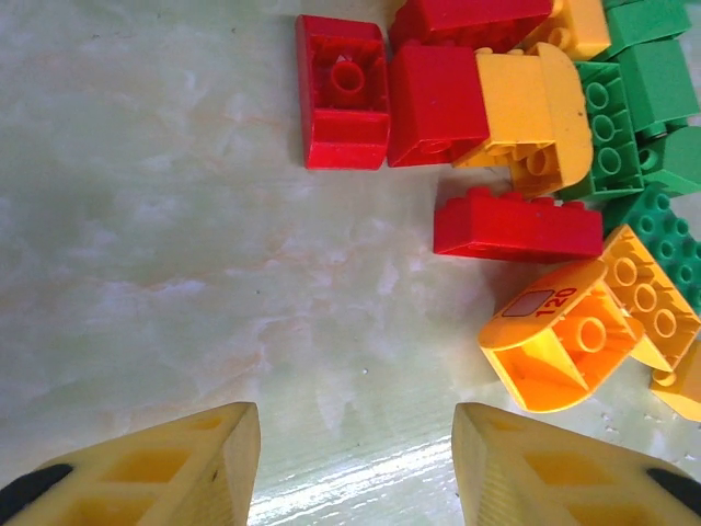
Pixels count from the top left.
Operator: How long would a straight line from the spot at pixel (450, 53) to the spot at pixel (604, 373) be?
(1) 14 centimetres
(2) 9 centimetres
(3) 6 centimetres
(4) 4 centimetres
Robot: (1) 14 centimetres
Operator: What's the camera's distance to the spot at pixel (89, 285)?
(1) 15 centimetres
(2) 23 centimetres
(3) 35 centimetres
Robot: (1) 15 centimetres
Operator: How far into the scene is the spot at pixel (491, 181), counting from the camera?
(1) 8 centimetres
(2) 13 centimetres
(3) 21 centimetres
Robot: (3) 21 centimetres
Operator: How far is the spot at pixel (89, 285) away from the spot at pixel (615, 220)?
(1) 15 centimetres
(2) 23 centimetres
Robot: (2) 23 centimetres
Operator: What depth does the camera see the spot at pixel (444, 48) at?
(1) 8 centimetres
(2) 4 centimetres
(3) 17 centimetres
(4) 2 centimetres
Robot: (3) 17 centimetres
Operator: What's the depth of the spot at pixel (632, 328) in this frame?
(1) 8 centimetres
(2) 17 centimetres
Robot: (2) 17 centimetres
Operator: Checking: how far is the spot at pixel (444, 48) from the spot at pixel (491, 181)?
(1) 3 centimetres
(2) 7 centimetres
Robot: (2) 7 centimetres
Operator: Who's farther from the camera here, the spot at pixel (450, 53) or the spot at pixel (615, 220)?
(1) the spot at pixel (615, 220)
(2) the spot at pixel (450, 53)
Robot: (1) the spot at pixel (615, 220)
